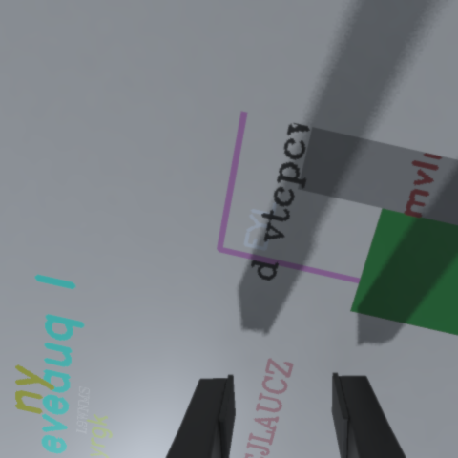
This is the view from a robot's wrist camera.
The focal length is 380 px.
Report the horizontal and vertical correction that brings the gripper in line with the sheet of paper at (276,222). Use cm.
0.2cm left / 4.3cm up.
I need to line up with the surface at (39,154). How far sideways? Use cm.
5.9cm left.
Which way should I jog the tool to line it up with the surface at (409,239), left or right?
Right.
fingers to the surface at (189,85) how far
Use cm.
7.8cm.
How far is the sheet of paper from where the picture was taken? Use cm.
9.4cm.
